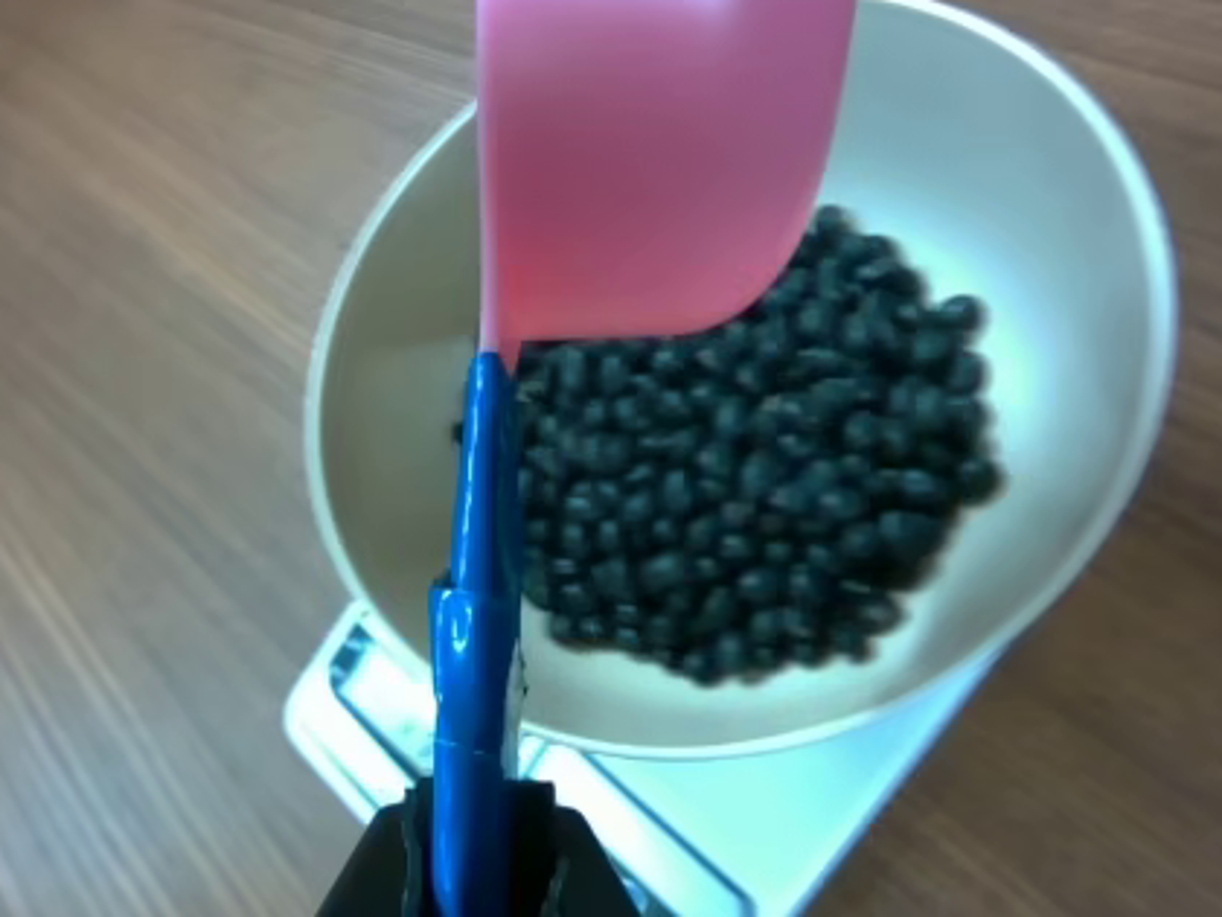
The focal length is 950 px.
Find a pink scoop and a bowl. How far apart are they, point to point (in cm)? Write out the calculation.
Pink scoop: pixel (656, 85), depth ≈ 9.4 cm
Bowl: pixel (984, 170), depth ≈ 19.5 cm
Gap across the image ≈ 9.1 cm
Depth gap = 19.5 - 9.4 = 10.1 cm
Distance = sqrt(gap across the image^2 + depth gap^2) = sqrt(9.1^2 + 10.1^2) = 13.6 cm
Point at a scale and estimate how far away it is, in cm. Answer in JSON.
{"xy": [725, 834], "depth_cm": 22.8}
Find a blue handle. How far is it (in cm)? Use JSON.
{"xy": [481, 592], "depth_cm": 9.1}
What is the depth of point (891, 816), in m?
0.23
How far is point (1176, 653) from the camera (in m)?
0.22
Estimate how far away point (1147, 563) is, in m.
0.23
